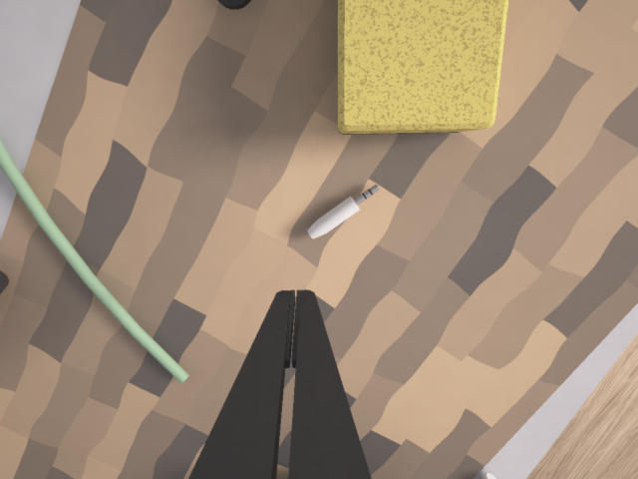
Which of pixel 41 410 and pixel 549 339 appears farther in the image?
pixel 41 410

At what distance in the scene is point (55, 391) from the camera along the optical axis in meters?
0.21

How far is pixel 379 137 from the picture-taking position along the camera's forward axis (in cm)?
16.5

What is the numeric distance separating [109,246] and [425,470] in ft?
0.77

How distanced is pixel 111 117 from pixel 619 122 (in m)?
0.25

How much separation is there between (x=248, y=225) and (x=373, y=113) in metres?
0.09

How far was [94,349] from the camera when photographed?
20.2 centimetres

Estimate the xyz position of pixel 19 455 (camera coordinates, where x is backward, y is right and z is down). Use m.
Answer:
(-0.226, -0.201, 0.145)

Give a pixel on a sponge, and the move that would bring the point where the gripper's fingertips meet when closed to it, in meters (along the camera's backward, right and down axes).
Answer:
(419, 65), offset (0.002, 0.046, -0.085)

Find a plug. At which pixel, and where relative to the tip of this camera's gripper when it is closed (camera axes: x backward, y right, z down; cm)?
(339, 214), offset (-4.0, 1.9, -3.3)

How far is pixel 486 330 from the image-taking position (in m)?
0.19

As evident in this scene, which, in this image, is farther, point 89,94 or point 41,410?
point 41,410

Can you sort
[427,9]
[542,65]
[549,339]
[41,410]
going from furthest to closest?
1. [41,410]
2. [549,339]
3. [542,65]
4. [427,9]

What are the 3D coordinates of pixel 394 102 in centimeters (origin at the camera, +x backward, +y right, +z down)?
(-12.8, 2.9, -5.2)

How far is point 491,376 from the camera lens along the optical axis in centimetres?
19.6

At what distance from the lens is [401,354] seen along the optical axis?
0.20m

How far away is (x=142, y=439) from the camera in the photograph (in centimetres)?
21.8

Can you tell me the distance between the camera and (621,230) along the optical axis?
0.17 meters

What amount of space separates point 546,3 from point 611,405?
5.174 feet
